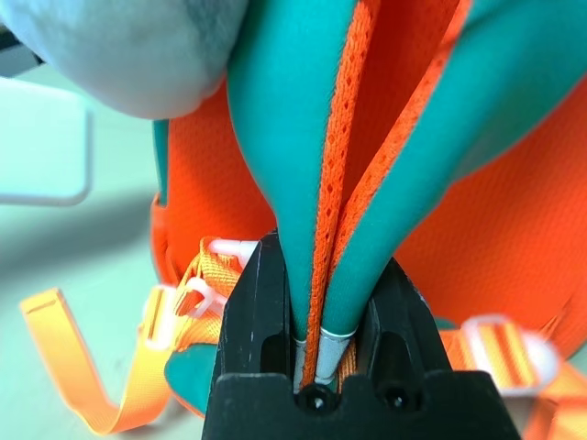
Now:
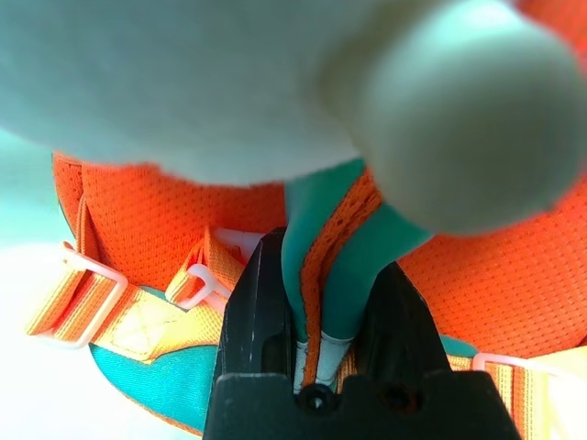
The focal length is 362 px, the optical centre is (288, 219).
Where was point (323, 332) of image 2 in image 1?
moved
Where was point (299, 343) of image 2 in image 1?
moved
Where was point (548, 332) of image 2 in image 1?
out of view
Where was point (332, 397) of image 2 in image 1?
on the gripper
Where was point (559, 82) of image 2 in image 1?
out of view
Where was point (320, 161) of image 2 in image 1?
out of view
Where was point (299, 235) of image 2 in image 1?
moved
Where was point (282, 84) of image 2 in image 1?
out of view
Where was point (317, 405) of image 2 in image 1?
on the gripper
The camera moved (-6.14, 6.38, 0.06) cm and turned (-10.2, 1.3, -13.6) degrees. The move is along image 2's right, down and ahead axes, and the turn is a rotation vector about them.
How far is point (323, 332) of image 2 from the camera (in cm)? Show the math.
In image 1: it moved, so can't triangulate
Estimated depth ~ 9.3 cm
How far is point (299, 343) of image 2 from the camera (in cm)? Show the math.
In image 1: it moved, so can't triangulate
Estimated depth ~ 9.3 cm
